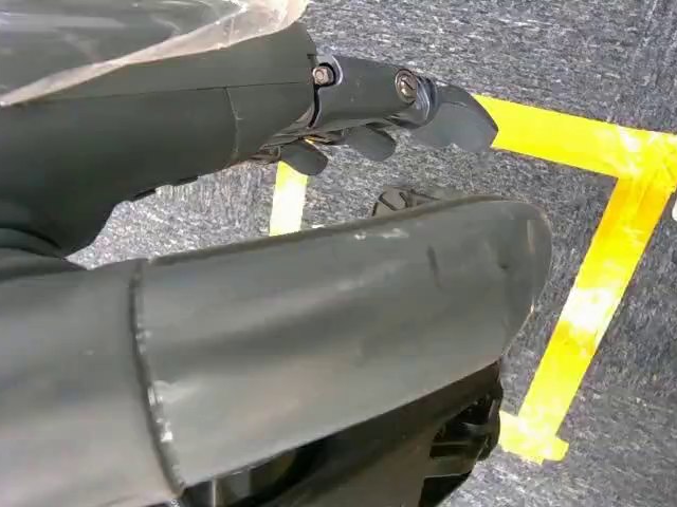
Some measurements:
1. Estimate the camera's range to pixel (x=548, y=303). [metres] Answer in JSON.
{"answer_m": 0.683}
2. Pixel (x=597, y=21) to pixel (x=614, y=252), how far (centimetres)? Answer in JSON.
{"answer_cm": 30.8}
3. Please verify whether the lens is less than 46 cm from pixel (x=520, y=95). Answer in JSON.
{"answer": false}
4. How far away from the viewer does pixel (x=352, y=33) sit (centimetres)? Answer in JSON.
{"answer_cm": 72.5}
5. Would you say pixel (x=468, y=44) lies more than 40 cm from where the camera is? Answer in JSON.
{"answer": true}
